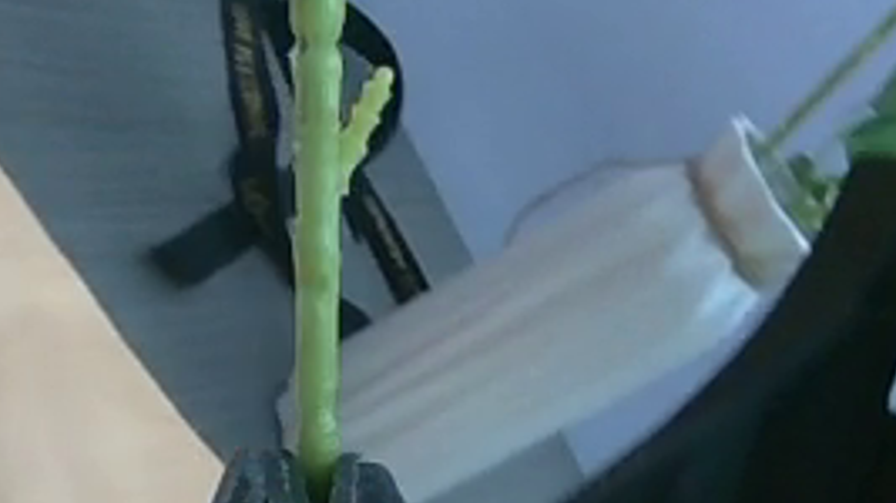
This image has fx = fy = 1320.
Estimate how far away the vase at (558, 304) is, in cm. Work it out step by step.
Physical size: about 8.0 cm
Edge pixels: (519, 231), (611, 403)
Apparent size = sqrt((611 - 519)^2 + (403 - 231)^2) = 195 px
Depth = focal length * physical size / apparent size = 1320 * 8.0 / 195 = 54.2 cm
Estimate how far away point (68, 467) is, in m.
0.478
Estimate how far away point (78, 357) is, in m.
0.508
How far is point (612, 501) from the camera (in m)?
0.240
